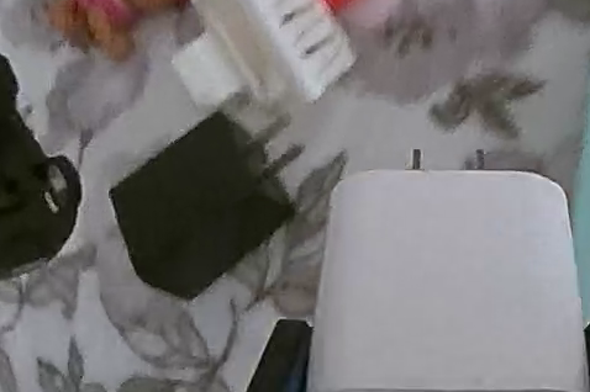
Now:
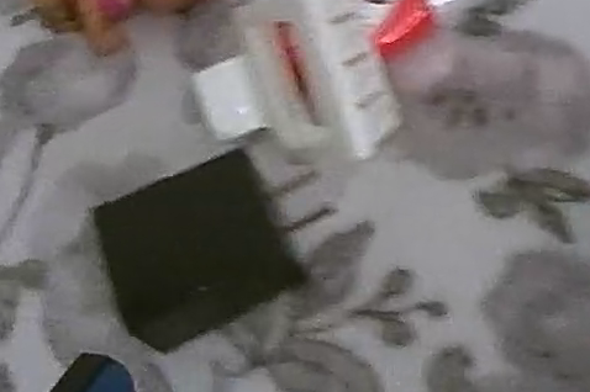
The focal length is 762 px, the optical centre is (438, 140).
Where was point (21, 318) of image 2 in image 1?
[82, 297]
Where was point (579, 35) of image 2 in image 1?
out of view
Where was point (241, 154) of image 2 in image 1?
[220, 117]
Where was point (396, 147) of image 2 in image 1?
[357, 82]
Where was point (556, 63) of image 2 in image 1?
out of view
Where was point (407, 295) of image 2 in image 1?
hidden
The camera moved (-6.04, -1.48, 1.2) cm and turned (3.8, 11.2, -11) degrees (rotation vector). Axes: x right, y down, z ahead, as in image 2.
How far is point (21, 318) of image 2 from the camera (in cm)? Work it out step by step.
In image 1: (82, 297)
Lens distortion: too large to triangulate
Estimated depth ~ 22.4 cm
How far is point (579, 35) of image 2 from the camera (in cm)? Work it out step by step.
In image 1: out of view, so can't triangulate
Estimated depth ~ 24.4 cm
